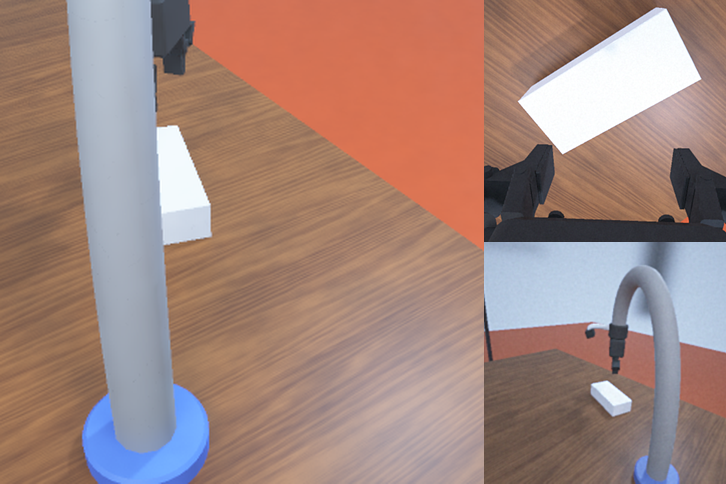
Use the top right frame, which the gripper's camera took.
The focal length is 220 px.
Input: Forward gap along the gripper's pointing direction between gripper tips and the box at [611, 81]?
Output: Approximately 0.085 m
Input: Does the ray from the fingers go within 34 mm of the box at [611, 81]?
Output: Yes
